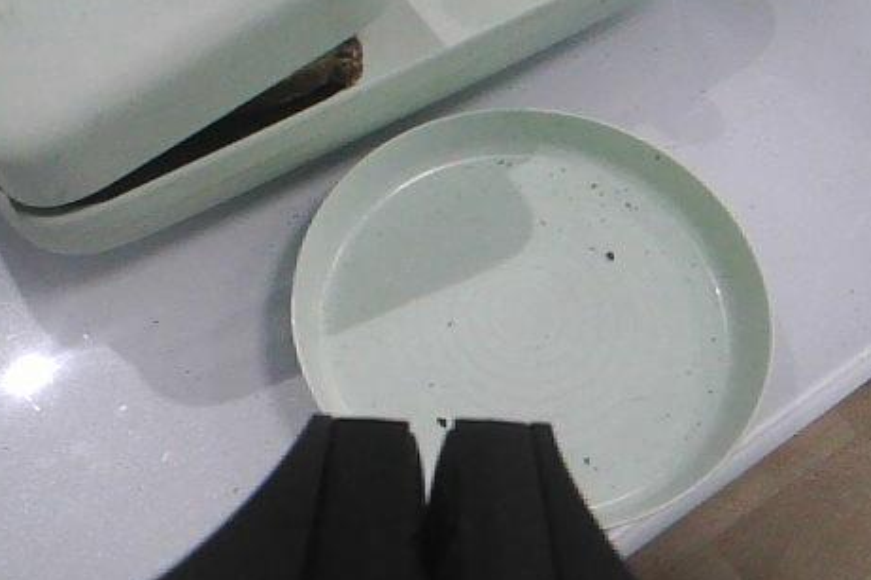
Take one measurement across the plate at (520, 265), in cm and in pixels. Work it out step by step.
Actual size ≈ 18.4 cm
Opposite edges: (310, 225), (764, 379)
Apparent size = √((764 - 310)² + (379 - 225)²) = 479 px
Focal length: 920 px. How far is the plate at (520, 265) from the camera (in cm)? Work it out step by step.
Distance from the camera = focal length · actual size / apparent size = 920 · 18.4 / 479 = 35.3 cm
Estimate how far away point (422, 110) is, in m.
0.421
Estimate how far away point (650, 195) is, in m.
0.398
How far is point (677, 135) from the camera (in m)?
0.425
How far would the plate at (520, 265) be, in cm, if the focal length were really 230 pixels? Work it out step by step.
Distance from the camera = focal length · actual size / apparent size = 230 · 18.4 / 479 = 8.8 cm
